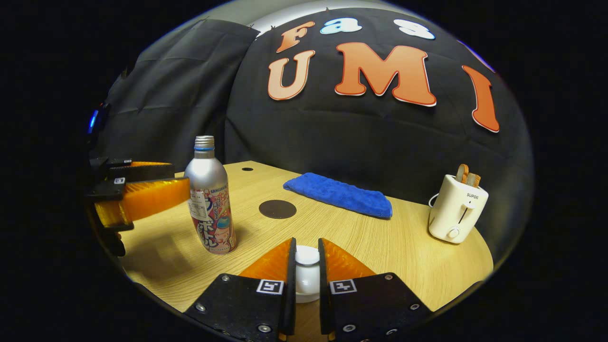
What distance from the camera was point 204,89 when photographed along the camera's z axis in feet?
2.178

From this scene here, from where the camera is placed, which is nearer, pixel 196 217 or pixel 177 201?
pixel 177 201

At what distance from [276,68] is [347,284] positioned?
940 mm

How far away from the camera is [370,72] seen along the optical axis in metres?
0.387

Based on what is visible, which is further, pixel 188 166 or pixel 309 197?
pixel 309 197

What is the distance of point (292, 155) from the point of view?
67.6 centimetres

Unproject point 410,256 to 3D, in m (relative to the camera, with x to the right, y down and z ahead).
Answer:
(0.203, 0.180, 0.204)

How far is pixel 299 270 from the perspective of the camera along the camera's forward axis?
9.7 cm

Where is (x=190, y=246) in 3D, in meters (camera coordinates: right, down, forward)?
(-0.201, 0.142, 0.178)

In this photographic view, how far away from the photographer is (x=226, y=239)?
0.186 metres

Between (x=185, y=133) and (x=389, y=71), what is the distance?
1068mm

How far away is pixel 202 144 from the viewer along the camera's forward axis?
5.98 inches

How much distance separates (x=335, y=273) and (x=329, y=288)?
20mm

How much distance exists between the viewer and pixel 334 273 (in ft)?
0.274

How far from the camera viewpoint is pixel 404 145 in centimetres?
40.6

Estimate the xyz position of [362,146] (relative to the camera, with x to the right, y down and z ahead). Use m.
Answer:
(0.197, -0.112, 0.496)

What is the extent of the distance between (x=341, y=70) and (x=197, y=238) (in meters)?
0.730

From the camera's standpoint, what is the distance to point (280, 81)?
24.76 inches

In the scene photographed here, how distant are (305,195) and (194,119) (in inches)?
33.51

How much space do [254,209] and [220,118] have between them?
85.7cm

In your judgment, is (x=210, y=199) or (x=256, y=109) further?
(x=256, y=109)

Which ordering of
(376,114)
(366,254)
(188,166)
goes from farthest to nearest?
(376,114) > (366,254) > (188,166)

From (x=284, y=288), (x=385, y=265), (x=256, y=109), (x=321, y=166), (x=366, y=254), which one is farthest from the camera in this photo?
(x=256, y=109)
